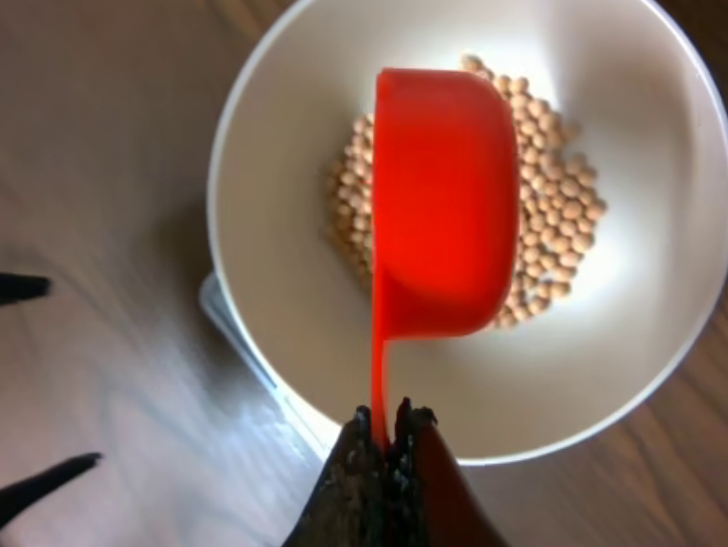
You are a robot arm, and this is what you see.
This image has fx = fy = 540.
### distance the spot at <50, 39> and the red scoop at <440, 200>
I need it in centimetres. Leave out the unit.
35.3

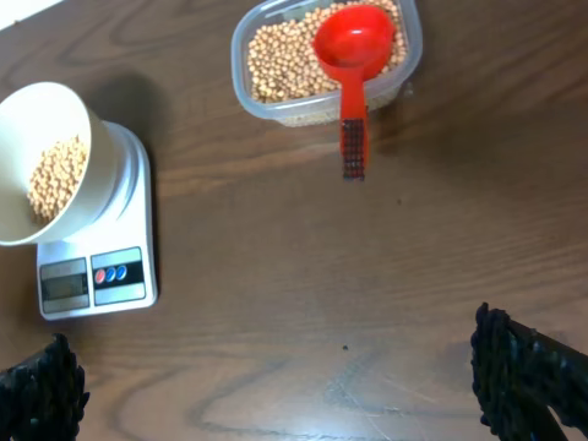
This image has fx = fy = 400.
### distance the spot at <502, 344> and the bowl at <30, 159>
I need it in centimetres. Leave out the unit.
50.1

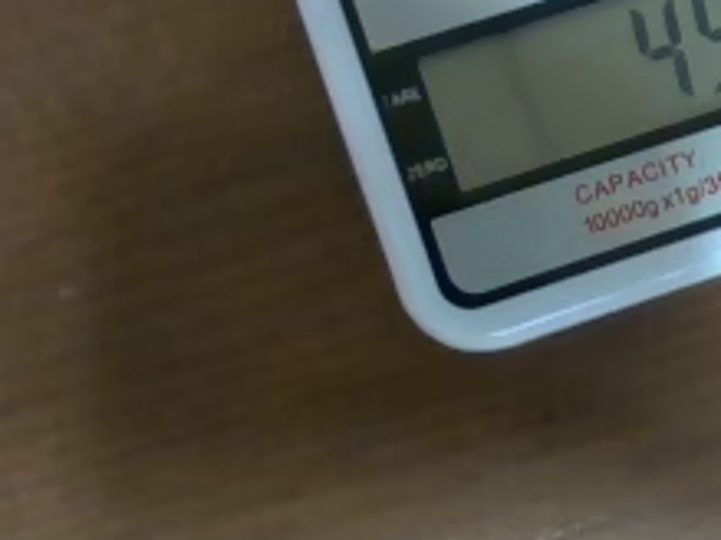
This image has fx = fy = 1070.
### distance the spot at <74, 149> and the spot at <693, 432>
I need it in centimetres. Leave out the unit.
10.5

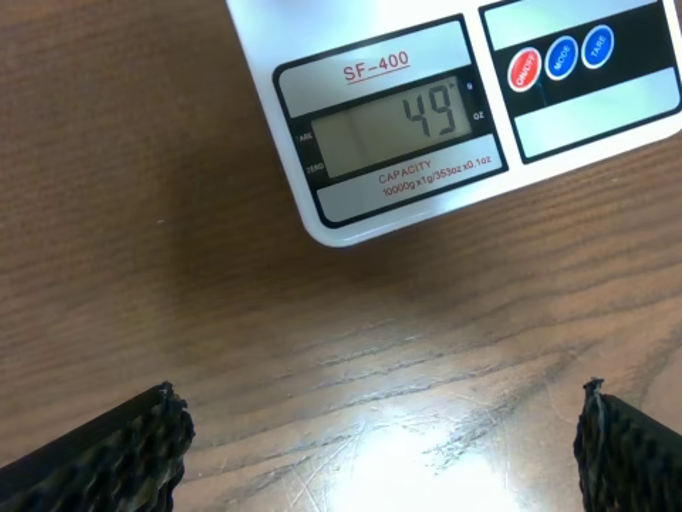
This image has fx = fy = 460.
### distance the grey display at <391, 124> and the scale at <354, 214>
I need it in centimetres. Leave out the unit.
3.2

